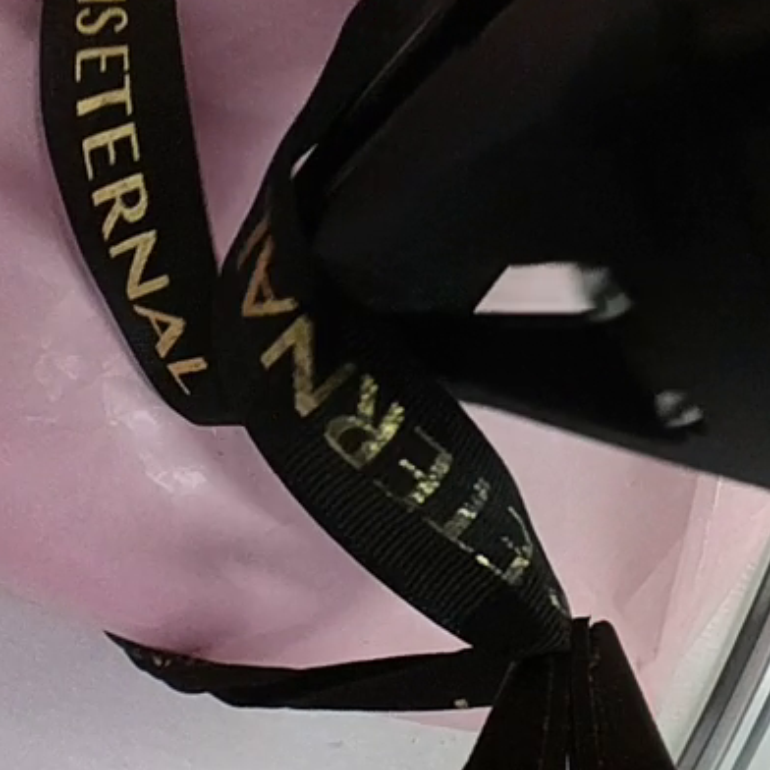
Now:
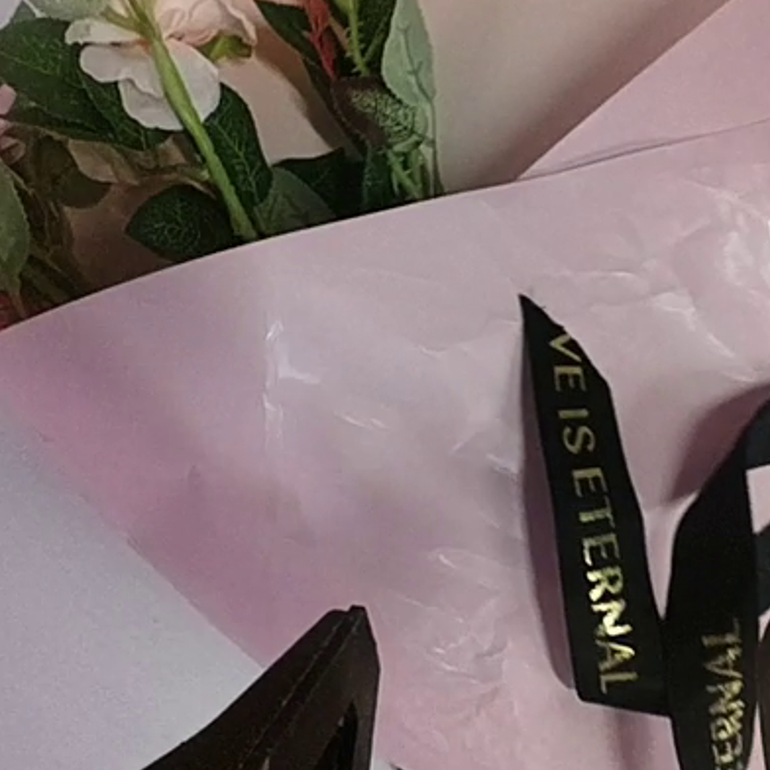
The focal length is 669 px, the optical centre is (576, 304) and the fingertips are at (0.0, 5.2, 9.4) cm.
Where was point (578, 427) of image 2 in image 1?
[105, 9]
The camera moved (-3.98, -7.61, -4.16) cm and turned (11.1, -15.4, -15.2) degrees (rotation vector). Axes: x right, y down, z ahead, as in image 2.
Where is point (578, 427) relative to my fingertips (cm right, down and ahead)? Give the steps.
Match in image 1: (105, 9)
Lens distortion: too large to triangulate
Estimated depth ≈ 16.4 cm
Right of the camera = (x − centre x) × depth ÷ focal length = (578 − 576) × 16.4 ÷ 669 = 0.0 cm
Down from the camera = (y − centre y) × depth ÷ focal length = (427 − 304) × 16.4 ÷ 669 = 3.0 cm
Offset = (right, down, depth) − fingertips = (0.0, 3.0, 16.4) − (0.0, 5.2, 9.4) = (0.0, -2.2, 7.0) cm
Would the fingertips close on that exact spot? no
